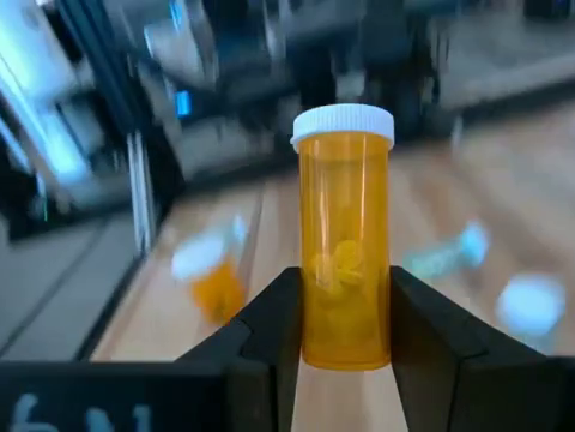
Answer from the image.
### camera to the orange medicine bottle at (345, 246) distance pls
9.2 cm

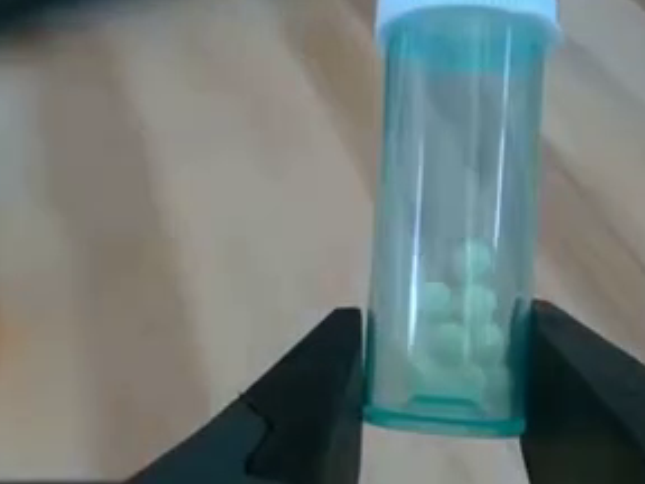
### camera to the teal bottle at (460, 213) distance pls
10.2 cm

